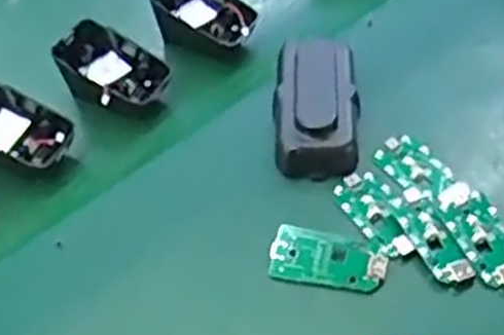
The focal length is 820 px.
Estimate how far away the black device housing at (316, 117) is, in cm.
51.2
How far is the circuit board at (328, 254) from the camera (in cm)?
45.6
